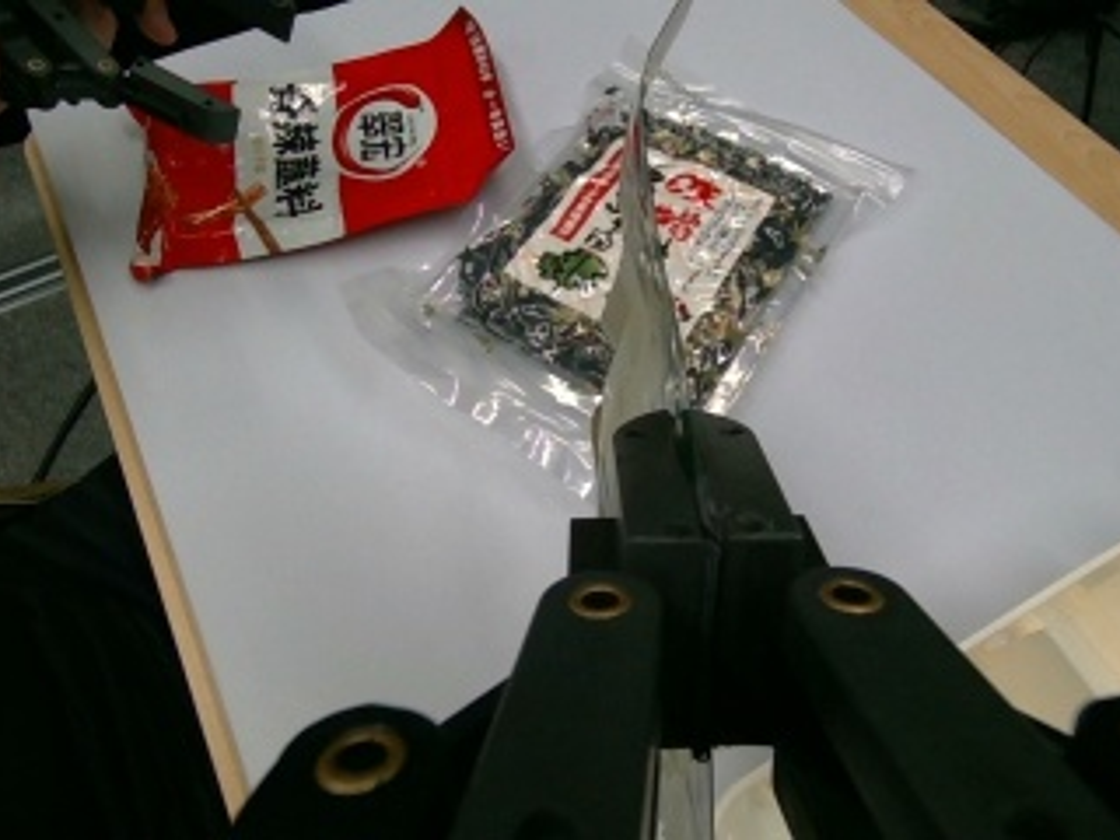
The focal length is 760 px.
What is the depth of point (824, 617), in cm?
6.8
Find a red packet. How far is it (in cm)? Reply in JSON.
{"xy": [372, 145], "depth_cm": 44.3}
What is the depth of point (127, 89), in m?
0.307
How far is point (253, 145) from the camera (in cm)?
44.5
